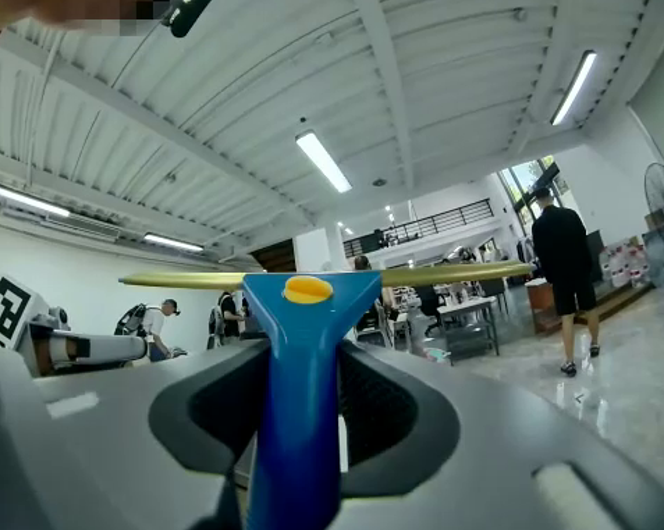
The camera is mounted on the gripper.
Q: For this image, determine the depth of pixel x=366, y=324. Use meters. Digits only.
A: 2.30
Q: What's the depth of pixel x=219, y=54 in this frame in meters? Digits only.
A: 0.93
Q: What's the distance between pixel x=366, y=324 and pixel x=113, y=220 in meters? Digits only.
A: 4.33
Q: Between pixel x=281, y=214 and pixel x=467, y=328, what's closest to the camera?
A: pixel x=467, y=328
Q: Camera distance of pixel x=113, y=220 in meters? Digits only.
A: 2.45
